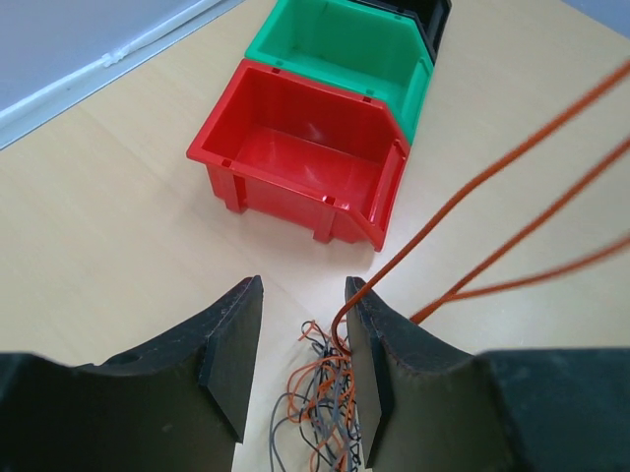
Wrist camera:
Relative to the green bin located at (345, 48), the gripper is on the left.
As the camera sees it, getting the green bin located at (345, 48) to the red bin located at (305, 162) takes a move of 44 mm to the left, 140 mm down and 35 mm back.
